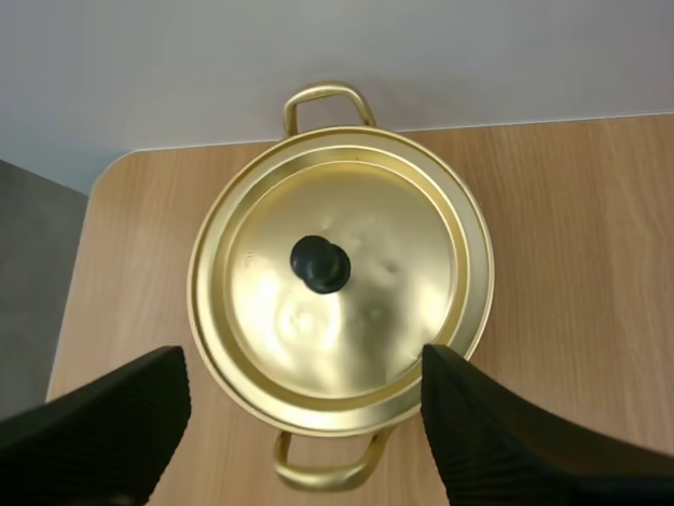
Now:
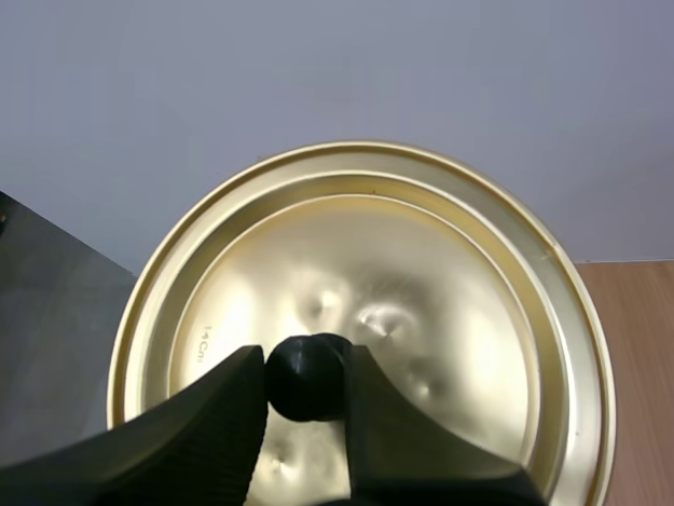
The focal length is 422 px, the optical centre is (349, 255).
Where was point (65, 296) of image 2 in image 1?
[24, 187]
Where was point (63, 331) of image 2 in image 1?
[28, 227]
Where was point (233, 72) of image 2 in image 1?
out of view
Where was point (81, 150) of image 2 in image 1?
out of view
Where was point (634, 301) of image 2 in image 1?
out of view
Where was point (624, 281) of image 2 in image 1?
out of view
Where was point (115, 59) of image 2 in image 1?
out of view
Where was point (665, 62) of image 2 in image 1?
out of view
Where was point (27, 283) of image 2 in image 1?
out of view
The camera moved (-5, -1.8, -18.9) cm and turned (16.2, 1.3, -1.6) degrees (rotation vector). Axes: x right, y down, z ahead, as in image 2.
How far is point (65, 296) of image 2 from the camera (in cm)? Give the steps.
In image 1: (24, 187)
Lens distortion: small
With the camera's turn undone = (24, 187) rotated by (-16.2, -1.3, 1.6) degrees = (12, 298)
Parallax in x = 12 − 65 = -53 px
Pixels from centre = 12 − 349 = -337 px
Depth = (focal length × move right − pixels from centre × move ahead) ÷ parallax = (422 × (-5) − (-337) × (-18.9)) ÷ (-53) = (-2110 − 6369.3) ÷ (-53) = -8479.3 ÷ (-53) = 160.0 cm
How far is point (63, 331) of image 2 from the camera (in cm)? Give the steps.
In image 1: (28, 227)
Lens distortion: small
With the camera's turn undone = (28, 227) rotated by (-16.2, -1.3, 1.6) degrees = (6, 339)
Parallax in x = 6 − 63 = -57 px
Pixels from centre = 6 − 349 = -343 px
Depth = (focal length × move right − pixels from centre × move ahead) ÷ parallax = (422 × (-5) − (-343) × (-18.9)) ÷ (-57) = (-2110 − 6482.7) ÷ (-57) = -8592.7 ÷ (-57) = 150.7 cm
